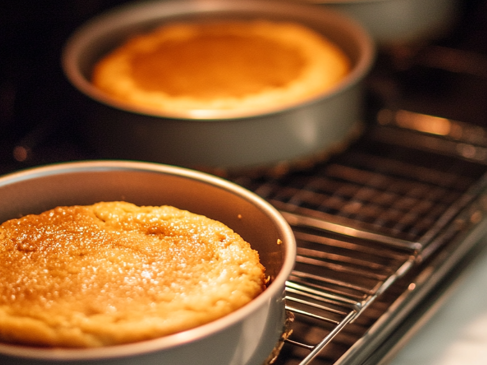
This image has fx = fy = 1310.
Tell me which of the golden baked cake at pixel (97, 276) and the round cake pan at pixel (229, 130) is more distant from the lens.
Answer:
round cake pan
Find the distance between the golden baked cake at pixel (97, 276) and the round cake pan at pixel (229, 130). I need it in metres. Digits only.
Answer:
0.176
